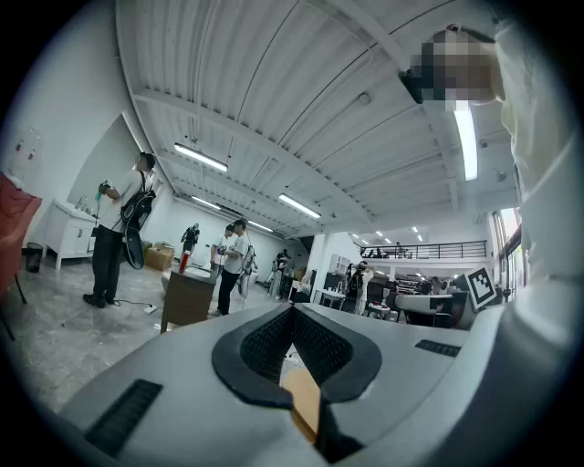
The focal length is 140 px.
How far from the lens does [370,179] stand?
2272 millimetres

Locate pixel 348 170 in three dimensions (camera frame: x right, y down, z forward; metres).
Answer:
(0.983, -1.120, 2.238)

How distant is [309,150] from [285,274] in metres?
4.37

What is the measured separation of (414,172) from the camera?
5.619 feet

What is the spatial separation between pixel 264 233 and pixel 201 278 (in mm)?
4870

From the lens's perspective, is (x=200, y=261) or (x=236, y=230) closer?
(x=236, y=230)

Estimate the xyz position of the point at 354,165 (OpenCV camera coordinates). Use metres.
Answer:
(1.045, -1.144, 2.090)

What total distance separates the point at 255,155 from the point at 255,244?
4266mm

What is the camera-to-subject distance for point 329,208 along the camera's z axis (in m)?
3.74

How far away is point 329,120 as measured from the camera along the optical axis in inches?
57.80

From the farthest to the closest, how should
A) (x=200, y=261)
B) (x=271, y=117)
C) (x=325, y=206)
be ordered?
(x=200, y=261) > (x=325, y=206) > (x=271, y=117)

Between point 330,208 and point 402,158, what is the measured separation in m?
2.27

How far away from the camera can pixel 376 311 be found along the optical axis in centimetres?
224.9

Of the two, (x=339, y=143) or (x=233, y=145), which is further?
(x=233, y=145)

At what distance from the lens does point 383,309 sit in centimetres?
219.9

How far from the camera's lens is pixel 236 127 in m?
1.73

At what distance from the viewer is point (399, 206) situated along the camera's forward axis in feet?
8.82
